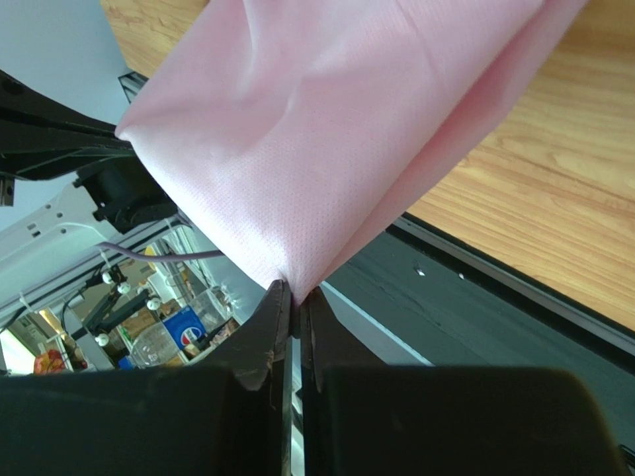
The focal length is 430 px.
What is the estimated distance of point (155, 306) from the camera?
1493 millimetres

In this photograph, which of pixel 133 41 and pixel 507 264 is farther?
pixel 133 41

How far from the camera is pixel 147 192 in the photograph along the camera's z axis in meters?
0.470

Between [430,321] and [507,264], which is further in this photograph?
[430,321]

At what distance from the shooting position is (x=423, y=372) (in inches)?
1.32

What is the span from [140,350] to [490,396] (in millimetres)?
940

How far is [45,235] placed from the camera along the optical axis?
0.444 m

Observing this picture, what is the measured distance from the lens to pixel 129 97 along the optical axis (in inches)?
28.96

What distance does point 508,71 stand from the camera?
167 mm

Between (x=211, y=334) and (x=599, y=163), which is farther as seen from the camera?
(x=211, y=334)

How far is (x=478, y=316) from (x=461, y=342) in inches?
1.49

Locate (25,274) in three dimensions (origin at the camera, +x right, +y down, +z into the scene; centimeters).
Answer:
(-32.1, 4.0, 45.3)

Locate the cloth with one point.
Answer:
(329,129)

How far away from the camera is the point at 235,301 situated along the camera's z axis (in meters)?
0.899

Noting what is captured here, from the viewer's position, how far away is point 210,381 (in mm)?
33

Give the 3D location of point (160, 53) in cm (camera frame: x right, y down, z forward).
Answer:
(-19.1, -22.5, 50.7)

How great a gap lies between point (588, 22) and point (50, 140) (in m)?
0.259

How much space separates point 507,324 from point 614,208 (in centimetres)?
10.9
